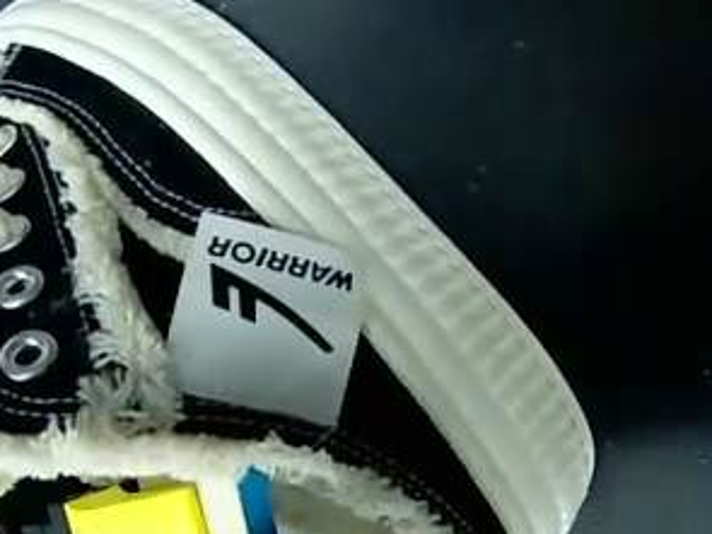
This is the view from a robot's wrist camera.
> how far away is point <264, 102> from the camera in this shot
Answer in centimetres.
11.5cm.
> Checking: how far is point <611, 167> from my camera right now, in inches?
3.3in.
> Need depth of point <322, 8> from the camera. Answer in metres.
0.105m.
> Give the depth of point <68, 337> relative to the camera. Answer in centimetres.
8.6cm.
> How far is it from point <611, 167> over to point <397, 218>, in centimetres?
5.0cm.
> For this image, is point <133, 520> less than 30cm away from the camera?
Yes.
